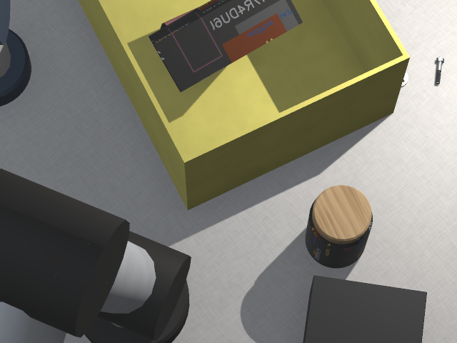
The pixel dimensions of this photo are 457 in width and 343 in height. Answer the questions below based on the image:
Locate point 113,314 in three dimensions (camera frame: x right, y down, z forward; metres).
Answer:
(-0.131, 0.163, 1.561)

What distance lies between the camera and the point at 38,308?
1.120 metres

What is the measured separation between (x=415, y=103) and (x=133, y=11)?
39.6cm

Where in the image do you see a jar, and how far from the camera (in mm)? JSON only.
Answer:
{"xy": [338, 226], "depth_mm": 1619}

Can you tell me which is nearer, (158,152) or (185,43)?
(185,43)

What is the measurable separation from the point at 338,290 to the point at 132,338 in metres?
0.255

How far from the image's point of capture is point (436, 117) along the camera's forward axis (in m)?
1.788

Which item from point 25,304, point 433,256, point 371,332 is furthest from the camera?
point 433,256

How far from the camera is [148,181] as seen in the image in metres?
1.755

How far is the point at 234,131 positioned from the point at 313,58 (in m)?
0.148

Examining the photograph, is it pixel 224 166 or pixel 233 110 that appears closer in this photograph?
pixel 224 166

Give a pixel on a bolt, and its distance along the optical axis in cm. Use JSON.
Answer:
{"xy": [439, 67], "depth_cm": 180.5}

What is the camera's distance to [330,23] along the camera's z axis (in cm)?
183.2

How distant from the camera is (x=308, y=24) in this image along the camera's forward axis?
1.831 metres

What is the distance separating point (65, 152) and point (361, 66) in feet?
1.332

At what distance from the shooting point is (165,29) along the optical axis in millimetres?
1706

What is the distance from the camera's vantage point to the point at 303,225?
1.735 metres

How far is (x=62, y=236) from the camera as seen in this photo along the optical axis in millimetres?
1111

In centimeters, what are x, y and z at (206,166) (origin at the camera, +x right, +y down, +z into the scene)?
(-2.6, -0.6, 162.9)
